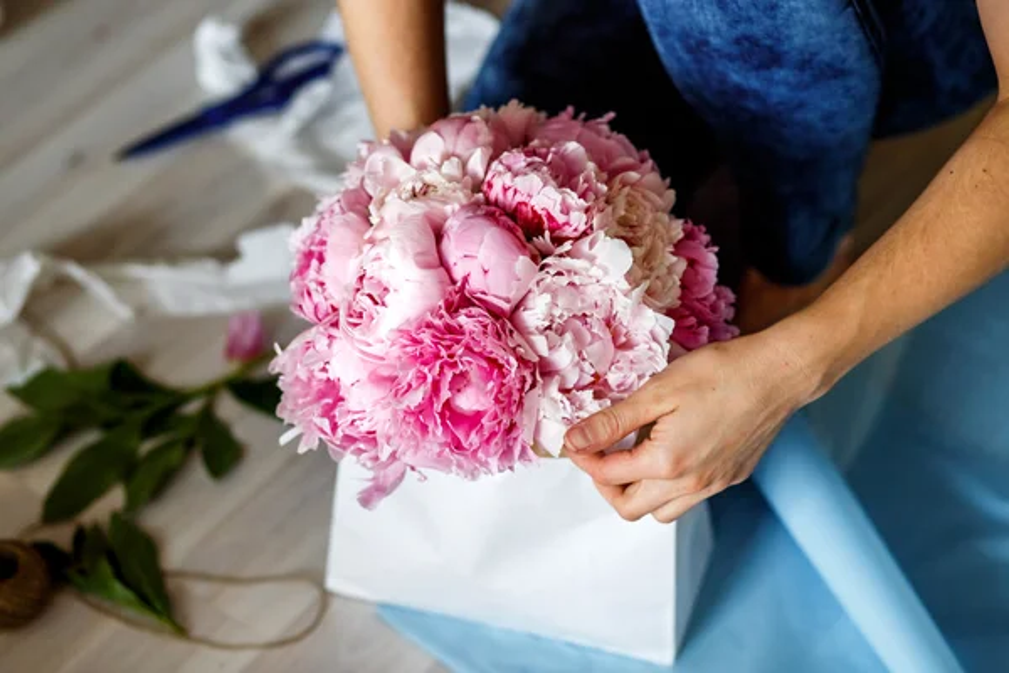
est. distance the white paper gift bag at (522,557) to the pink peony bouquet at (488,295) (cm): 22.9
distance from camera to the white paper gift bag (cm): 95.8
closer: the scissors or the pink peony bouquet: pink peony bouquet
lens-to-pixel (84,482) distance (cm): 113.6
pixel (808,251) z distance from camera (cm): 107.7
